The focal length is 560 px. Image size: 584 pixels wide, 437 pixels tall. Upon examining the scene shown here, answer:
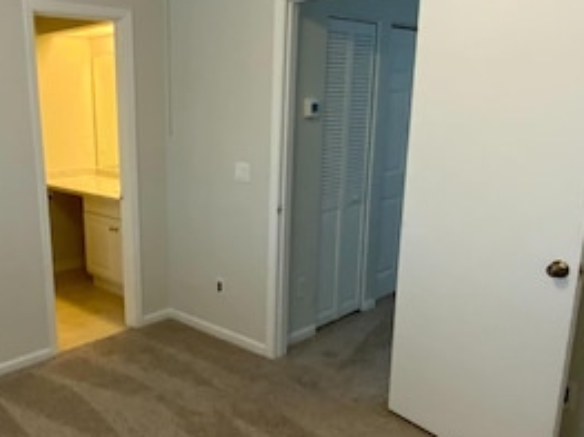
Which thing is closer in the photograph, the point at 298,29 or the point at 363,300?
the point at 298,29

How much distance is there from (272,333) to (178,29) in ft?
6.40

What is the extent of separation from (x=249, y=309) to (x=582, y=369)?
5.55 feet

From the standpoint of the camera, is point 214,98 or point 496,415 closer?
point 496,415

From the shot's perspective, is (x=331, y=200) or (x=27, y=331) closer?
(x=27, y=331)

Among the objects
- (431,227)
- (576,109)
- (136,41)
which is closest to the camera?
(576,109)

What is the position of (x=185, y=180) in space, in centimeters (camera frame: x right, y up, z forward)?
(-73, 24, 362)

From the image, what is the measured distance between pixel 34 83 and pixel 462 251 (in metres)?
2.24

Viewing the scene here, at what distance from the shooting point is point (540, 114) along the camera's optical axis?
227 centimetres

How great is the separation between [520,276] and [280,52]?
1.59 m

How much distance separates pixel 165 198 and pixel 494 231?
6.74 feet

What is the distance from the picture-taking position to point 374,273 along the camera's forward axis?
14.3ft

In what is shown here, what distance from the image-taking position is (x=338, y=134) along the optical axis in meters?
3.66

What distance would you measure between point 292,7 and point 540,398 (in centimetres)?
211

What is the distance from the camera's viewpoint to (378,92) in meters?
3.96

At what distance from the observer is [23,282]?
294 centimetres

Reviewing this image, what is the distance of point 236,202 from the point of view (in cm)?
342

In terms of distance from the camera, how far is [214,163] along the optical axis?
11.4 ft

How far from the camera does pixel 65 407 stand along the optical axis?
2647 mm

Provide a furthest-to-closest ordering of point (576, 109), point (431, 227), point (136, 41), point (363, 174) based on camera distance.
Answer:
point (363, 174) → point (136, 41) → point (431, 227) → point (576, 109)

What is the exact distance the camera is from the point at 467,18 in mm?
2416

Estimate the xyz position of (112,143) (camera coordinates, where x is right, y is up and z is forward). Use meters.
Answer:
(-1.62, 0.67, 4.75)

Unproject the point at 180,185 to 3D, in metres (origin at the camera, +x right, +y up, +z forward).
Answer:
(-0.77, 0.22, 3.65)
